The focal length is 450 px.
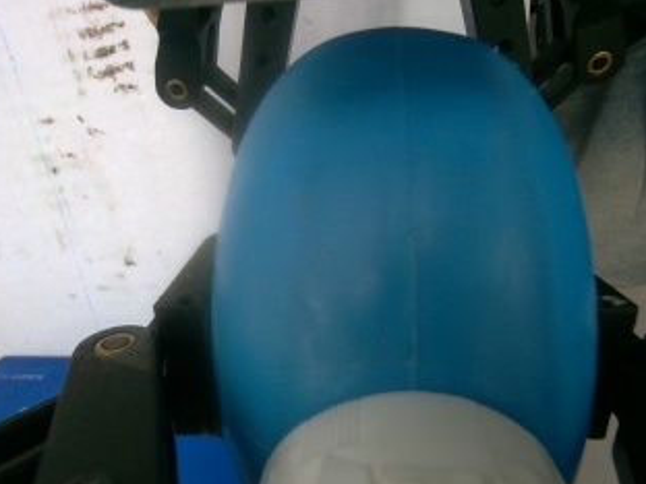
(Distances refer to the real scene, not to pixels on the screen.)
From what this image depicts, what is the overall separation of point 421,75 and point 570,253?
37 millimetres

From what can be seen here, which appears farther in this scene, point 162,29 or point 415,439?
point 162,29

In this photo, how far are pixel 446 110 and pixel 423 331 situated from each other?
34 mm

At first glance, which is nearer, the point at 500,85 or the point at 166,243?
the point at 500,85

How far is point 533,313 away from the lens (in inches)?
2.57

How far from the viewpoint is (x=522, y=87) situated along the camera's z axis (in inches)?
2.94

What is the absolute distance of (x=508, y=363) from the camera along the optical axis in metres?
0.07

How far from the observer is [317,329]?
0.07 meters

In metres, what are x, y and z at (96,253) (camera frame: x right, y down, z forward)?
(-0.159, 0.008, 0.315)

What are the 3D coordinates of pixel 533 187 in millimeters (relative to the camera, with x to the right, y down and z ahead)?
(32, -8, 68)

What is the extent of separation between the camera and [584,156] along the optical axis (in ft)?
1.21

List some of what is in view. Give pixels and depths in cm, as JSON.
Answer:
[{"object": "white cap", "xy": [415, 451], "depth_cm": 5.3}, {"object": "bottle", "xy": [402, 234], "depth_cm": 6.6}]

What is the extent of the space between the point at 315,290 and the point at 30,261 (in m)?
0.33

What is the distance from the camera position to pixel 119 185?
0.962 feet

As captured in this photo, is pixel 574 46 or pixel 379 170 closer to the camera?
pixel 379 170

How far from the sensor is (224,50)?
25.6 cm

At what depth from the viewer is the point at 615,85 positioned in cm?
37.6
